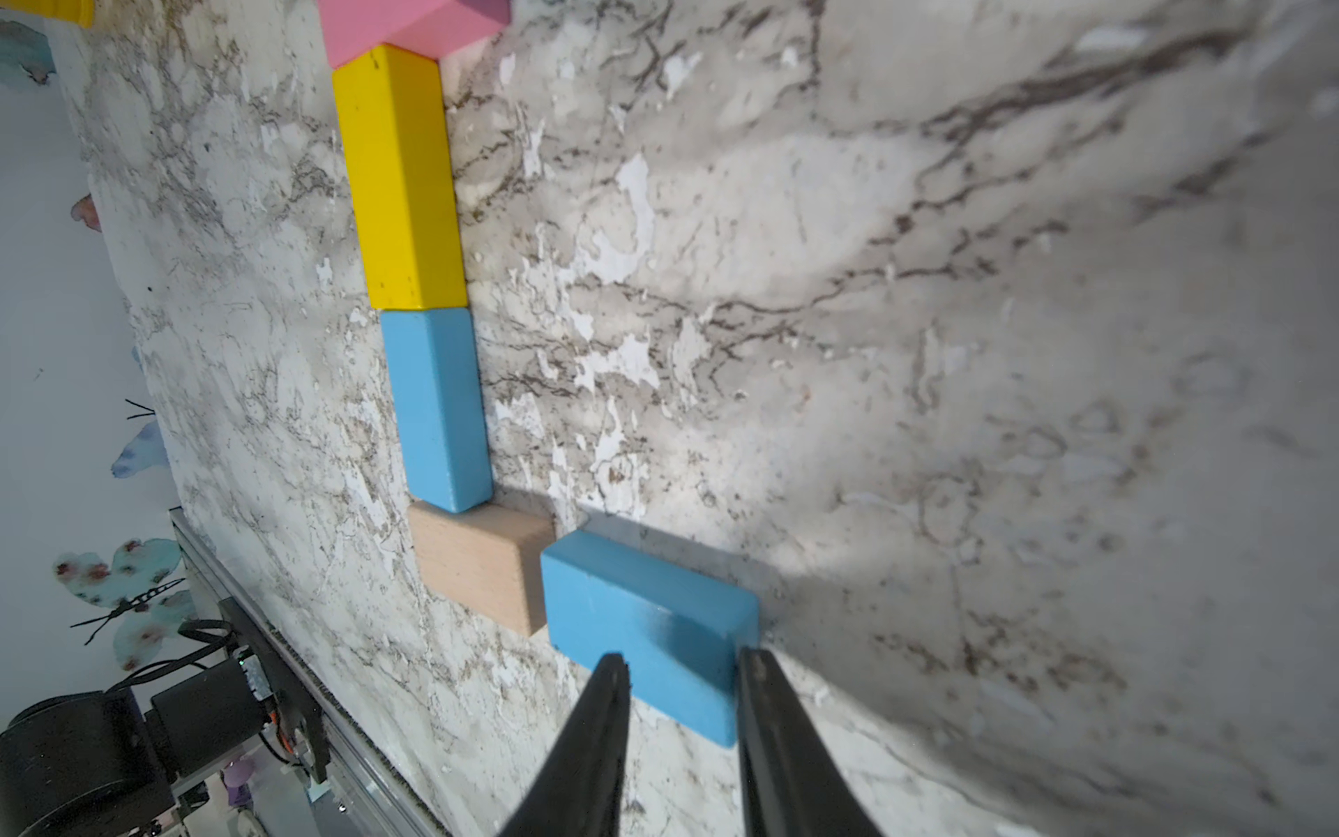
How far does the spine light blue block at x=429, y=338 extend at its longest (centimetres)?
Around 6 cm, longest side.
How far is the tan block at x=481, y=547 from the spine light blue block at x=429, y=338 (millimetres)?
The distance is about 59 mm.
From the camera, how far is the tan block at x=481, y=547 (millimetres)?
The depth is 139 mm.
